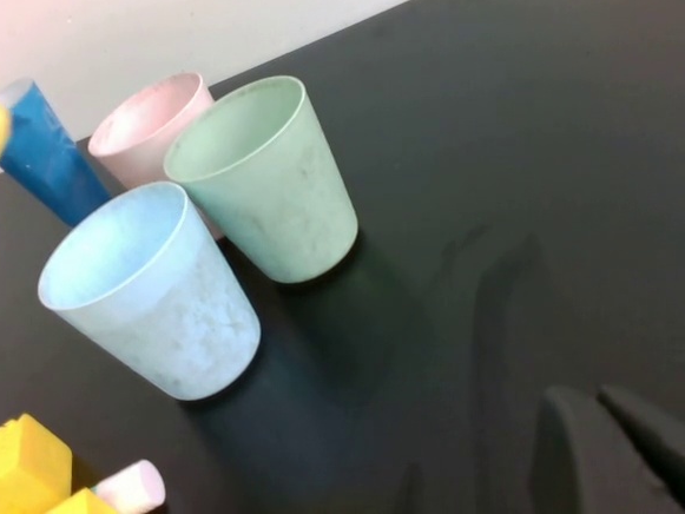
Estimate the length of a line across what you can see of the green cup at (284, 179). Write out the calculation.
Real span ≈ 9.7 cm
Opposite edges: (212, 106), (350, 246)
Apparent span = √((350 − 212)² + (246 − 106)²) = 197 px
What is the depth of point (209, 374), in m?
0.313
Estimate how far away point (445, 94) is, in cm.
39.4
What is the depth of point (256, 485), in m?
0.272
